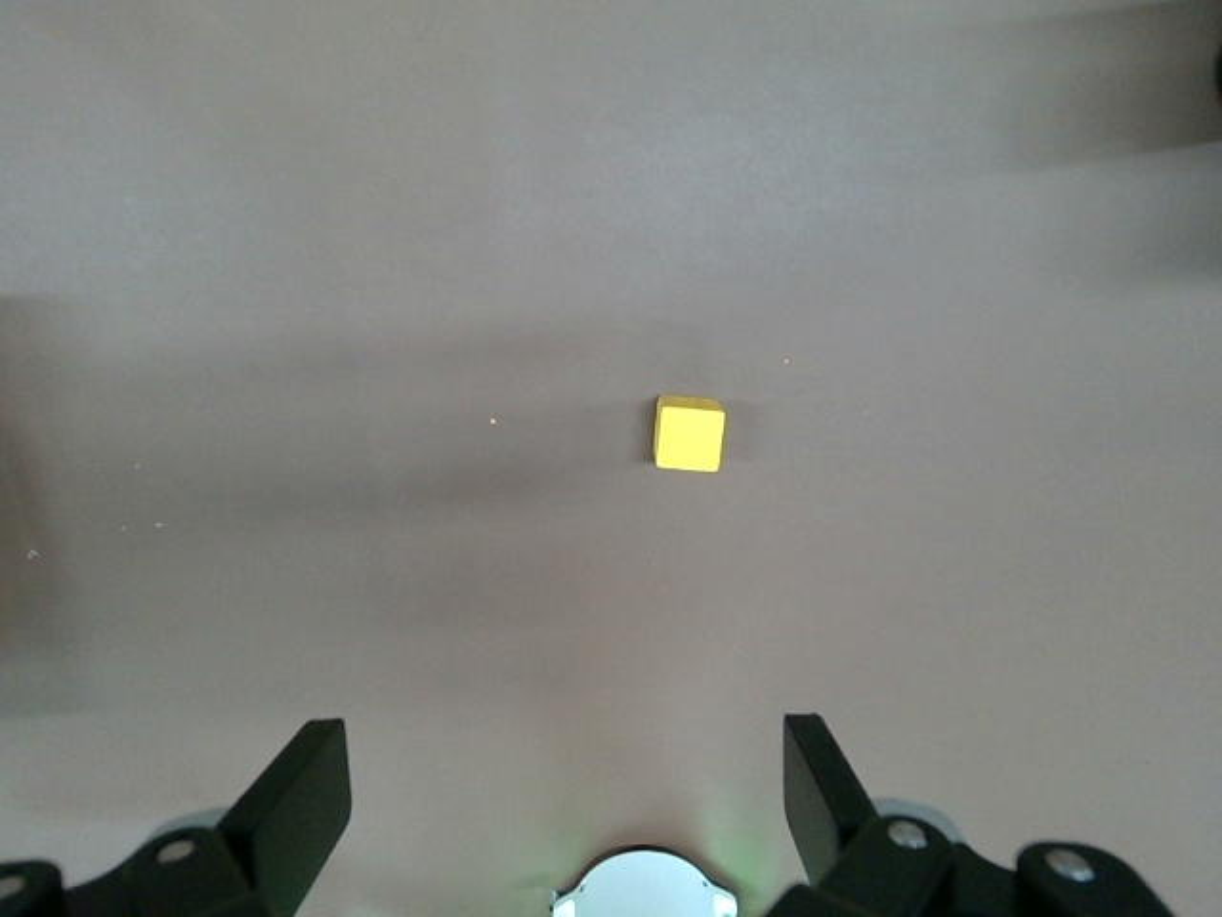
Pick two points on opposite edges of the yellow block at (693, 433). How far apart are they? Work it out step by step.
Actual span ≈ 5.2 cm
Opposite edges: (656, 431), (723, 436)
Span in the image = √((723 − 656)² + (436 − 431)²) = 67 px
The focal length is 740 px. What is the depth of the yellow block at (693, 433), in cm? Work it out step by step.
Depth = focal length × actual span / span in the image = 740 × 5.2 / 67 = 57.4 cm
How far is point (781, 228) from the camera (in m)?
0.57
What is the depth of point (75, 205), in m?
0.57
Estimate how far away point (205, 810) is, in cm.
74.2
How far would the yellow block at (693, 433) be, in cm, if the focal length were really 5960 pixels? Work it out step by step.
Depth = focal length × actual span / span in the image = 5960 × 5.2 / 67 = 462.6 cm
